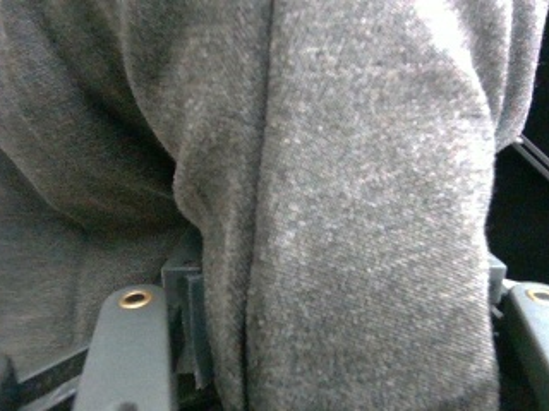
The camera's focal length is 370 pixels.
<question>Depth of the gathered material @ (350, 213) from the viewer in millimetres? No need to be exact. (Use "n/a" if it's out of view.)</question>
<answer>58</answer>
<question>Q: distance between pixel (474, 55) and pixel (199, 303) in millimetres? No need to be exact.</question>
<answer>71</answer>
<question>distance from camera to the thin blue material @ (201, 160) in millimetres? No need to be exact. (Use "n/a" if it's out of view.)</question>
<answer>n/a</answer>
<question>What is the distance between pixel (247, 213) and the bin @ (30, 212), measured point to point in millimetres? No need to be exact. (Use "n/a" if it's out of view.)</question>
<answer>n/a</answer>
